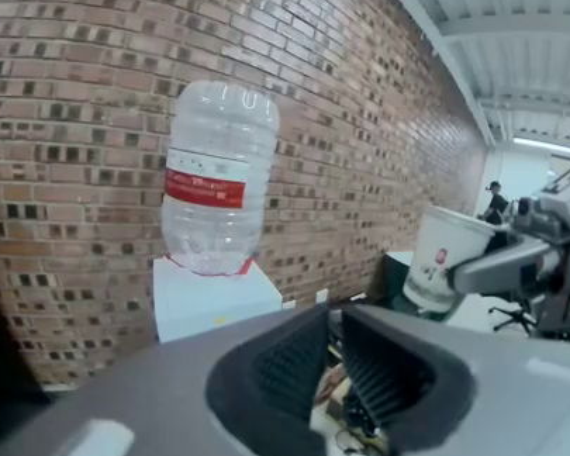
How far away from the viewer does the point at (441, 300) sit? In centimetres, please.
~16.1 centimetres
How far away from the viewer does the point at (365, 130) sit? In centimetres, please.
~106.4 centimetres
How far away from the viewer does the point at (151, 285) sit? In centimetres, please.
~77.5 centimetres
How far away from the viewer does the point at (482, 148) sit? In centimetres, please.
~276.5 centimetres
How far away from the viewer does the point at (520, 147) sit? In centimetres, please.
~248.3 centimetres
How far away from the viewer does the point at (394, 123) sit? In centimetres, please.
~118.0 centimetres
